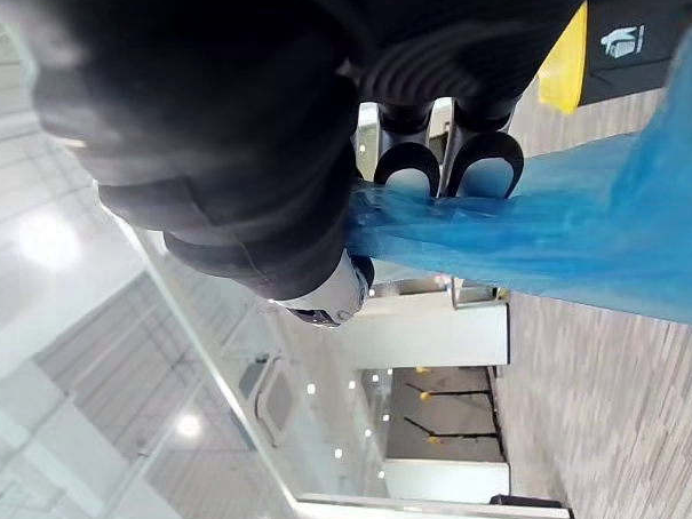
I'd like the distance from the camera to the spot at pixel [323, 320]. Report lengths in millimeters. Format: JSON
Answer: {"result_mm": 113}
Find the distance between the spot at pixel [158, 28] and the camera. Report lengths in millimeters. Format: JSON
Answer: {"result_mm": 37}
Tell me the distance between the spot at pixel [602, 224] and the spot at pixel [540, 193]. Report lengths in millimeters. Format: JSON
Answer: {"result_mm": 61}
